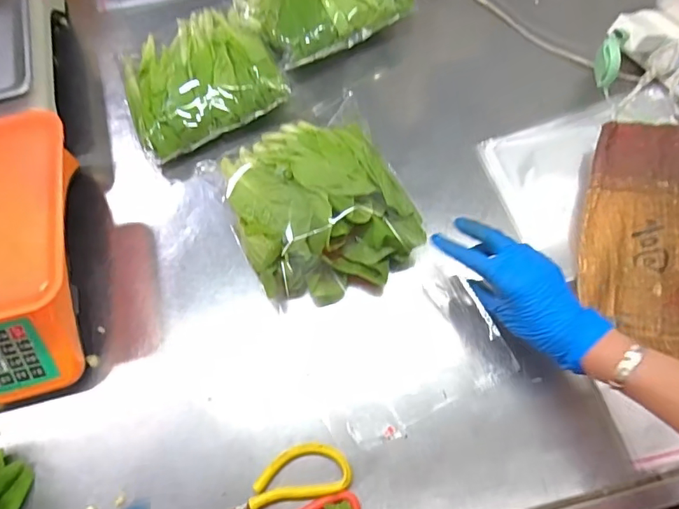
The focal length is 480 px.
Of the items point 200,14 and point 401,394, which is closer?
point 401,394

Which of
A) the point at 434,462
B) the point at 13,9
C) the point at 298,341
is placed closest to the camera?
the point at 434,462

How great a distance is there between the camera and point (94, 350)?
53.2cm

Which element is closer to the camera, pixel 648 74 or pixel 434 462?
pixel 434 462

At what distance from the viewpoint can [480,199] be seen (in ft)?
1.944

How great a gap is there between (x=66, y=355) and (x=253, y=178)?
10.63 inches

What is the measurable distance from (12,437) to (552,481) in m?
0.549

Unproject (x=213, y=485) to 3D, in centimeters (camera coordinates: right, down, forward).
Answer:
(-12.5, 22.9, 47.6)

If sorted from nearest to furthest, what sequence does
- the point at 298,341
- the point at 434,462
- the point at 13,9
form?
the point at 434,462, the point at 298,341, the point at 13,9

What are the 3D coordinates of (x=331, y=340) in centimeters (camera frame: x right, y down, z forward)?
(-0.9, 9.8, 55.0)

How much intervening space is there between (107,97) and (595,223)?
65.0cm

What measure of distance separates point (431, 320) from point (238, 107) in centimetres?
34.9

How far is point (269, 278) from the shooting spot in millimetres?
509

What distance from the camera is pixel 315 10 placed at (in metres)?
0.626

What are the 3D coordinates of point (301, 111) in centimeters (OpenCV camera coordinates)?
(-5.5, -20.6, 69.2)

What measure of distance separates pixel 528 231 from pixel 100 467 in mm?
531

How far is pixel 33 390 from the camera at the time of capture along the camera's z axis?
0.498 m

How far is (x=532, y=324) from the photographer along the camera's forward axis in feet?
1.465

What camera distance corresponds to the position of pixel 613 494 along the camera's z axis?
0.459 m

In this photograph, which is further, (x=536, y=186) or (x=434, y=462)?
(x=536, y=186)

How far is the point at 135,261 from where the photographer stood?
1.910ft

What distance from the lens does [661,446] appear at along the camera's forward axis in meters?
0.463

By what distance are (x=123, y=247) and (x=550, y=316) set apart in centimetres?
48.6
